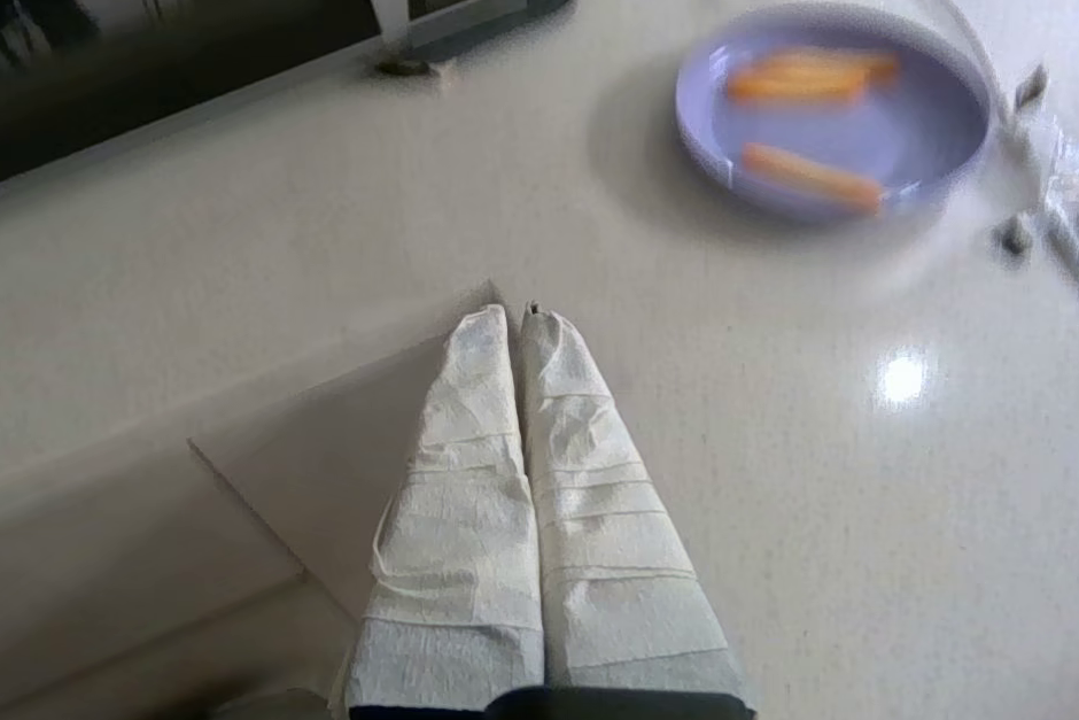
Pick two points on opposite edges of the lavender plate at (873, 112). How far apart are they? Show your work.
Actual size ≈ 20.3 cm
Edges: (677, 112), (991, 112)
Size in the image = 991 - 677 = 314 px
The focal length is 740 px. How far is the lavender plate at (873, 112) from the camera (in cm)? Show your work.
Depth = focal length · actual size / size in the image = 740 · 20.3 / 314 = 47.8 cm
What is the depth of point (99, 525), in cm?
46.5
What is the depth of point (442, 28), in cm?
55.9
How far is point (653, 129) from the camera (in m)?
0.53
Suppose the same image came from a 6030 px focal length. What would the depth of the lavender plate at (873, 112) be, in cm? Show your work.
Depth = focal length · actual size / size in the image = 6030 · 20.3 / 314 = 389.8 cm
